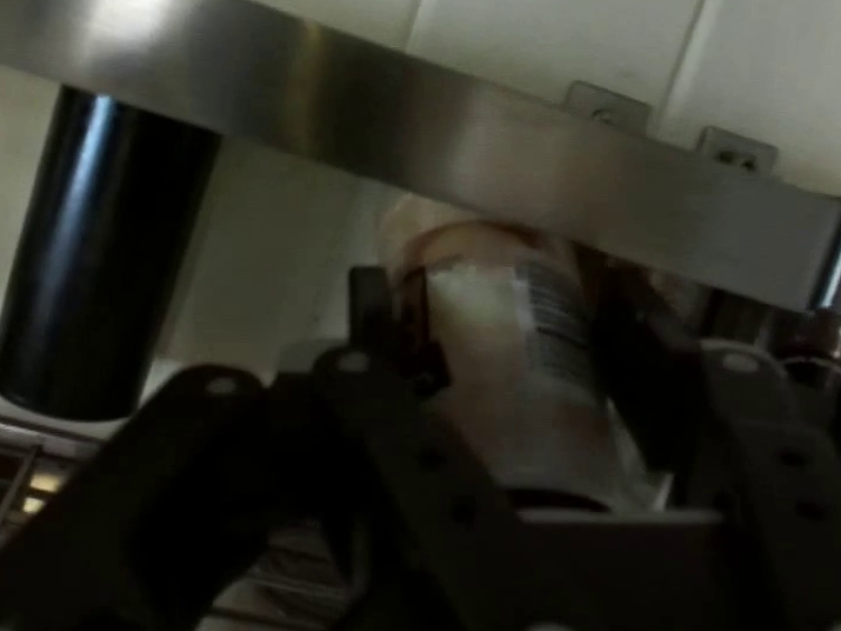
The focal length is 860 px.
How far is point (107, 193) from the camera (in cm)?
19.6
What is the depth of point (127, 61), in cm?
15.7
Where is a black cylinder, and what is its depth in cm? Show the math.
Pixel: (124, 168)
Edges: (20, 238), (174, 287)
Size in the image = sqrt((174 - 20)^2 + (287 - 238)^2) = 162 px
Real size ≈ 3.8 cm
Depth = focal length * real size / size in the image = 860 * 3.8 / 162 = 20.2 cm
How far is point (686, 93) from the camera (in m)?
0.267
